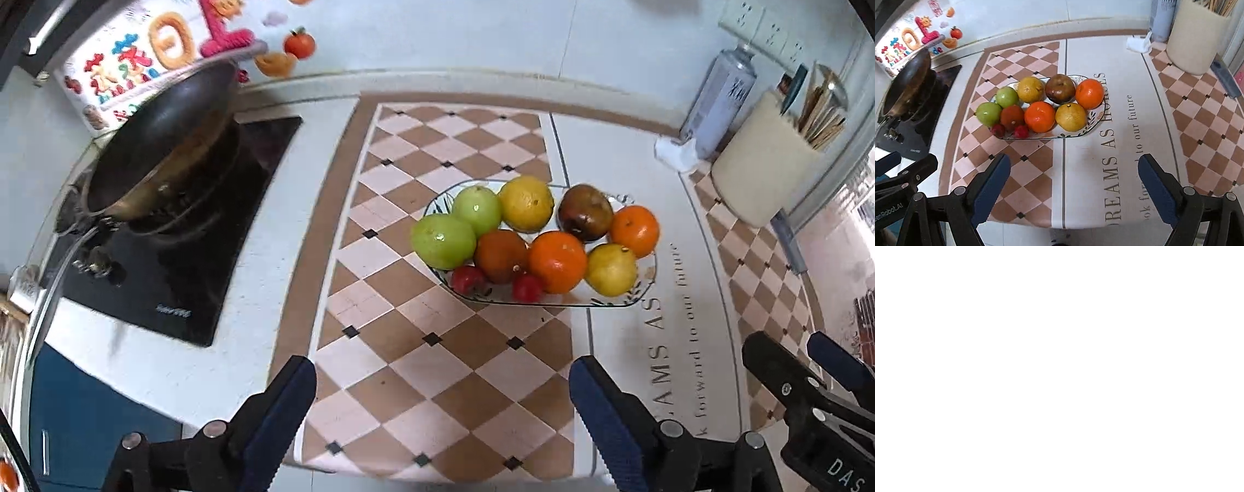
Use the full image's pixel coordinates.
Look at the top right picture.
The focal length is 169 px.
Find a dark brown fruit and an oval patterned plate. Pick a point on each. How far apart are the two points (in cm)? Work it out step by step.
Dark brown fruit: at (1060, 89), depth ~ 33.9 cm
Oval patterned plate: at (1097, 121), depth ~ 32.8 cm
Offset across the image ~ 9.6 cm
Depth offset = 33.9 - 32.8 = 1.1 cm
Distance = sqrt(offset across the image**2 + depth offset**2) = sqrt(9.6**2 + 1.1**2) = 9.7 cm
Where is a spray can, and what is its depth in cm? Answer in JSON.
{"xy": [1165, 4], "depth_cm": 36.7}
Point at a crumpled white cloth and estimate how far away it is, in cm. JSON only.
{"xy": [1139, 44], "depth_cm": 46.5}
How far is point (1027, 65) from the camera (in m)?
0.49
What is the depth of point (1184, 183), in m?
0.26
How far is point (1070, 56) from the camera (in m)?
0.48
